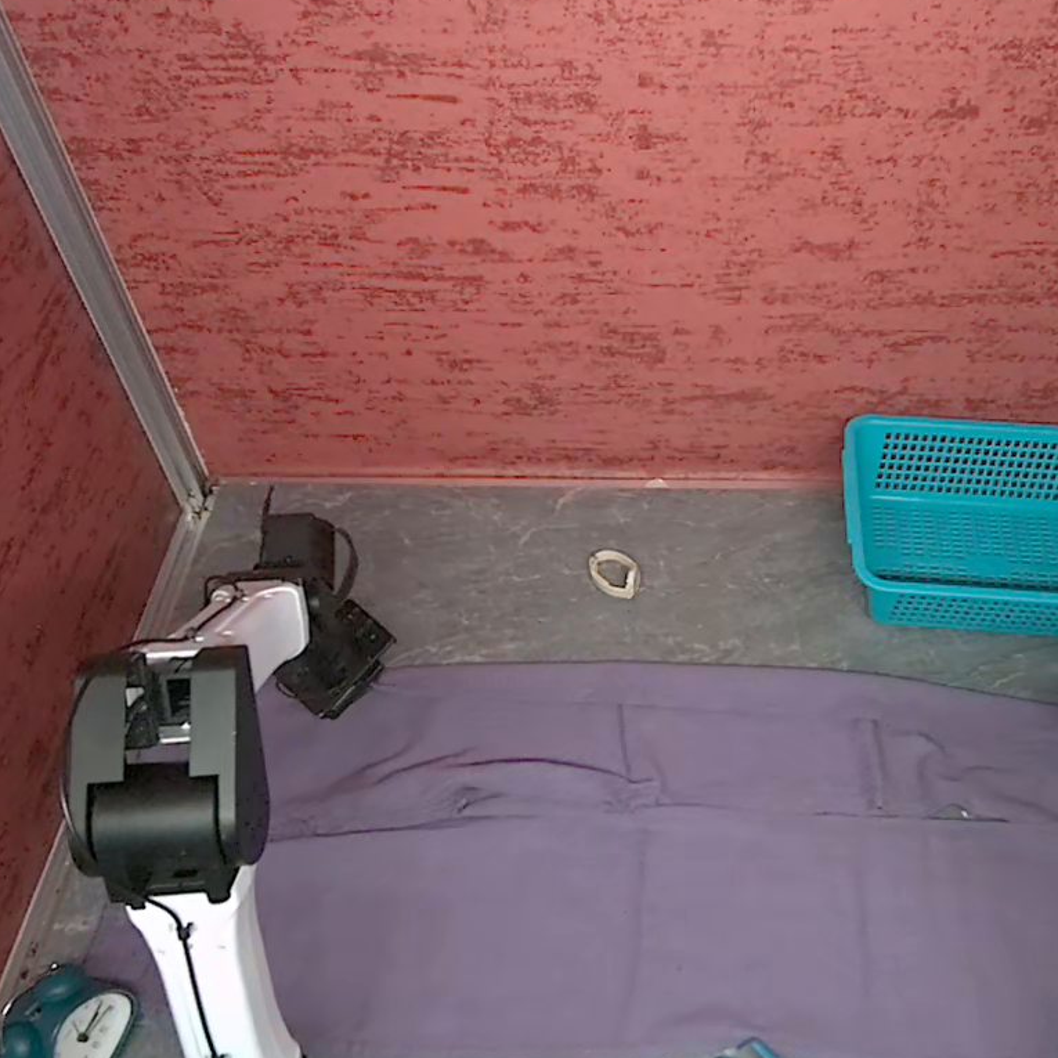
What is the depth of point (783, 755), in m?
0.991
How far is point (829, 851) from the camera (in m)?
0.938
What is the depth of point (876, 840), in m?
0.947
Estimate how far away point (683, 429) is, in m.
1.203
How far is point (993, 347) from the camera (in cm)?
111.2
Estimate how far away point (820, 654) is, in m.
1.087
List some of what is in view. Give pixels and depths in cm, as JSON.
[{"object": "teal plastic basket", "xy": [959, 524], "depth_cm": 120.5}]
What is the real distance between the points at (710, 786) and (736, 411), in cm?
45.3
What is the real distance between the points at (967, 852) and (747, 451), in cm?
53.7
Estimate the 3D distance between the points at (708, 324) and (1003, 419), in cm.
38.9
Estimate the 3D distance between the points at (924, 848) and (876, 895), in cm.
6.9
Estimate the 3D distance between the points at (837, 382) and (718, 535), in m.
0.224
